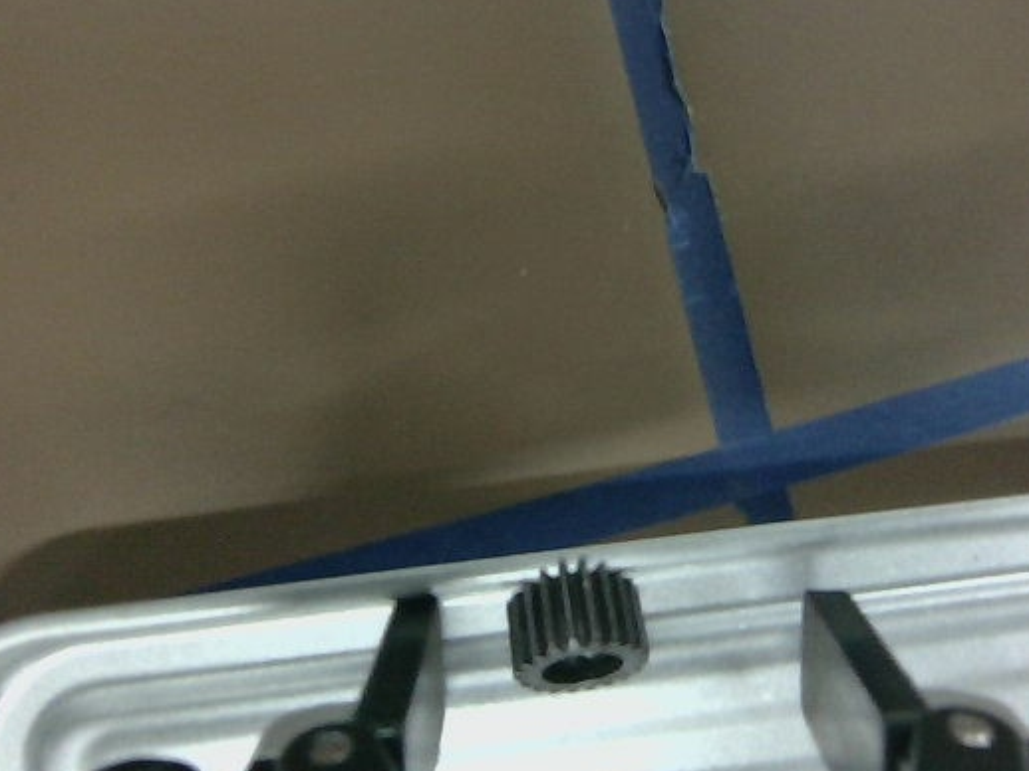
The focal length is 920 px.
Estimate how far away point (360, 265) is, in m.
0.161
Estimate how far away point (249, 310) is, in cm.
15.9
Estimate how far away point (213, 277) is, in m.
0.159
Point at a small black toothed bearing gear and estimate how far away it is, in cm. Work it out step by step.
Pixel: (577, 626)
Endpoints: (509, 633), (643, 618)
Size in the image = sqrt((643 - 509)^2 + (633 - 618)^2) = 135 px
Real size: about 2.1 cm
Distance = focal length * real size / size in the image = 920 * 2.1 / 135 = 14.3 cm
